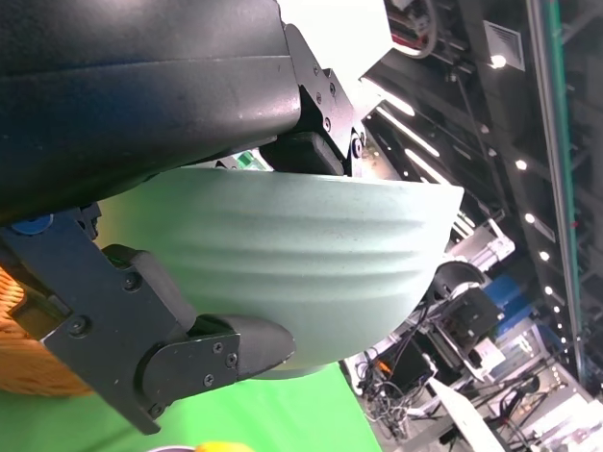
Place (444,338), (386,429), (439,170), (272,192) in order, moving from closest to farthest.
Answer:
1. (272,192)
2. (386,429)
3. (444,338)
4. (439,170)

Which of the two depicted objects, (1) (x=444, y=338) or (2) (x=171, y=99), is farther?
(1) (x=444, y=338)

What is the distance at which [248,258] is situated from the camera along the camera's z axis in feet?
0.445

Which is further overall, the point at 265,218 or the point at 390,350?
the point at 390,350

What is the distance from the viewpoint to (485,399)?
13.511ft

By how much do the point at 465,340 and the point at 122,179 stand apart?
3667 mm

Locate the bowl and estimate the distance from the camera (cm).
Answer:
(286, 257), 13.6 cm

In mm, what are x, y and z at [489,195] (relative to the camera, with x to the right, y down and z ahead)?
(2509, -405, 4981)

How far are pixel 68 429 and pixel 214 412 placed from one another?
0.163 m

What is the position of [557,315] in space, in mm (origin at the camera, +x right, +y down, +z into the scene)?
(3398, 1195, 4880)

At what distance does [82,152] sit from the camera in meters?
0.068

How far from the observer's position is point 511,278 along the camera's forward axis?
16.412 feet

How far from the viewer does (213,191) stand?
5.12 inches

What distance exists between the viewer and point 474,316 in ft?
10.701

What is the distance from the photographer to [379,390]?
2.808m

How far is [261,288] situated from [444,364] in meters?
3.535

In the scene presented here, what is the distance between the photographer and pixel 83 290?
0.090 m

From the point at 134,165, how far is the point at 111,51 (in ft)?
0.069
